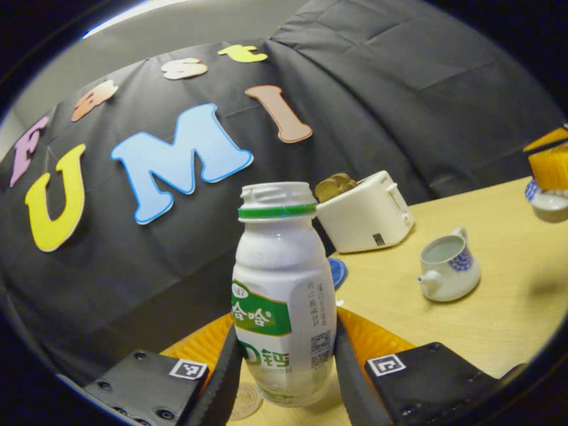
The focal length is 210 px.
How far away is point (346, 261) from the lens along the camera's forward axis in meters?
0.486

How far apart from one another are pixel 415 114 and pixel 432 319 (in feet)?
2.322

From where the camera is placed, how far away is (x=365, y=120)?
27.76 inches

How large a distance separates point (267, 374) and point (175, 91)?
868 millimetres

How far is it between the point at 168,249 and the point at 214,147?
0.347 m

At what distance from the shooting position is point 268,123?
64.3cm

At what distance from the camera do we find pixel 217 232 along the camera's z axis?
1.672ft

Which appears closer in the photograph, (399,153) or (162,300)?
(162,300)

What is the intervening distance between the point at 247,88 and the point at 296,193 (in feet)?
2.605

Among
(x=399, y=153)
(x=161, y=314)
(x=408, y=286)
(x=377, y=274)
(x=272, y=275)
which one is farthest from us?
(x=399, y=153)

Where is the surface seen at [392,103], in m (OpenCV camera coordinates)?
(0.402, -0.464, 0.587)

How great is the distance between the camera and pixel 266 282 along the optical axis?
84 millimetres

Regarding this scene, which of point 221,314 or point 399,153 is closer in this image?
point 221,314

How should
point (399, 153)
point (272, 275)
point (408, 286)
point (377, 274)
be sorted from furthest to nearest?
point (399, 153)
point (377, 274)
point (408, 286)
point (272, 275)

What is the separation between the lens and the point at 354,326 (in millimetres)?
100

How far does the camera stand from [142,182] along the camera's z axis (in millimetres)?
462

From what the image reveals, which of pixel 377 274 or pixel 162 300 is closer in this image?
pixel 377 274

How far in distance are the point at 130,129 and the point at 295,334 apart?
734 mm

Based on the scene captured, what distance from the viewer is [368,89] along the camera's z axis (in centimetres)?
63.5

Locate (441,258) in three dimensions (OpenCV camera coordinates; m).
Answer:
(0.208, 0.065, 0.209)

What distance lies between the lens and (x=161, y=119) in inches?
20.34

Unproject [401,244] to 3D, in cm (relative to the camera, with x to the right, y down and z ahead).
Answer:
(26.0, 7.8, 40.1)

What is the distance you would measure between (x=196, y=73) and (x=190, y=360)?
3.127 feet
